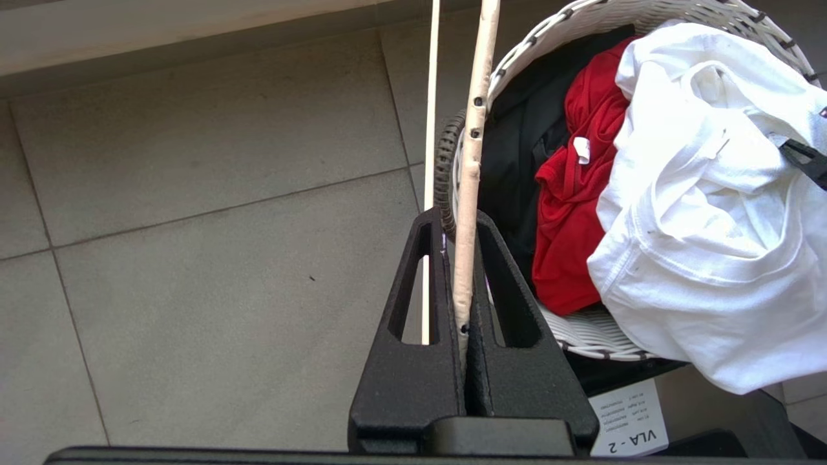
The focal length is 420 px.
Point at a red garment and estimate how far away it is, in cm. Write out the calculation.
Location: (572, 181)
Edge pixels: (556, 313), (594, 56)
Size in pixels = √((594 − 556)² + (313 − 56)²) = 260 px
Actual size ≈ 26.5 cm
Depth = focal length × actual size ÷ size in pixels = 420 × 26.5 ÷ 260 = 42.8 cm
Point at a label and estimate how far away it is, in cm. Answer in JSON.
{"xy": [627, 407], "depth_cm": 50.6}
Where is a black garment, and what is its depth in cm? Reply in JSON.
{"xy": [526, 133], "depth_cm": 41.6}
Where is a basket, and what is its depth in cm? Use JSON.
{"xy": [586, 331], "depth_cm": 44.4}
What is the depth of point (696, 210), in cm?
31.5
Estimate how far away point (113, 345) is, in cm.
68.5
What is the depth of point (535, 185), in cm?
41.8
